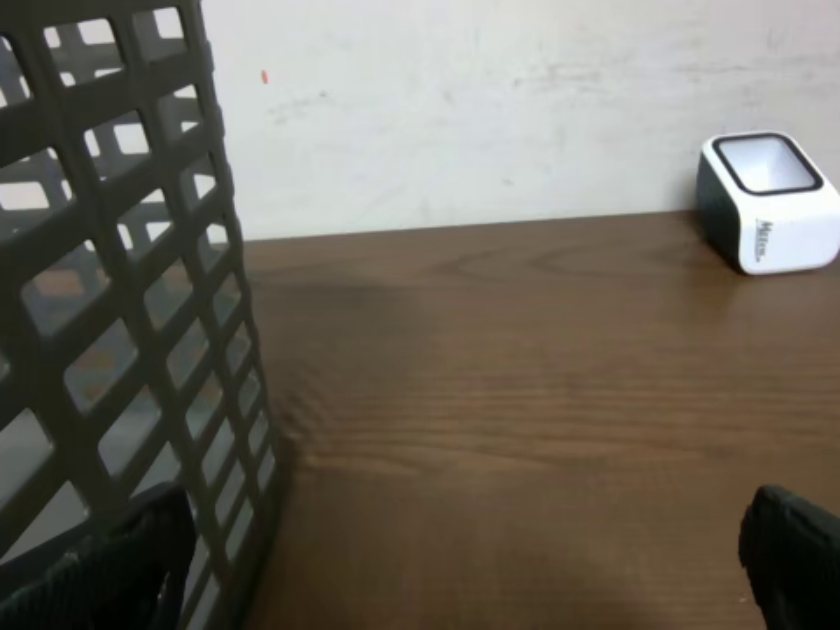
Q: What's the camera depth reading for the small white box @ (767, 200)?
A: It's about 444 millimeters away.
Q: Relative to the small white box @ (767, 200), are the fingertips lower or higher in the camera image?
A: The fingertips are lower in the camera image.
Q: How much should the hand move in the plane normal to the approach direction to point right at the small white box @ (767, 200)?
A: The in-plane displacement from the gripper axis to the small white box @ (767, 200) amounts to 238 millimeters to the right and 41 millimeters down.
